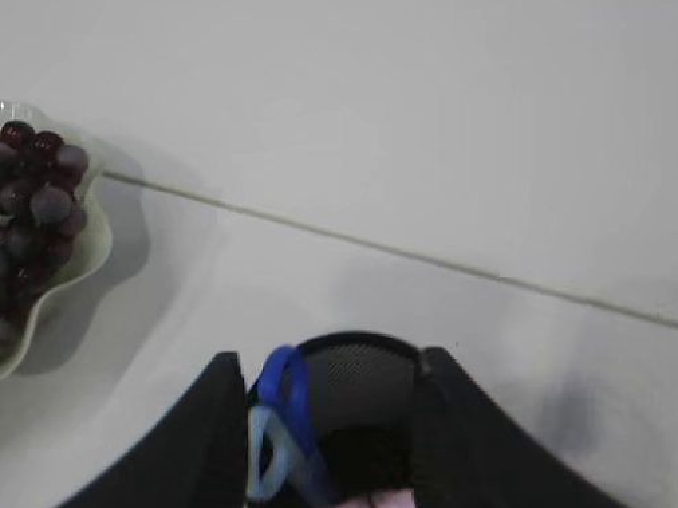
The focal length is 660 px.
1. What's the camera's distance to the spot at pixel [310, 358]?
248 mm
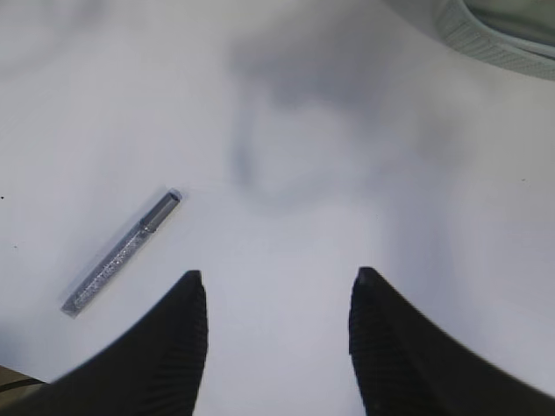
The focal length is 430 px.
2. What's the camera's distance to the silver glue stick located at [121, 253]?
338 mm
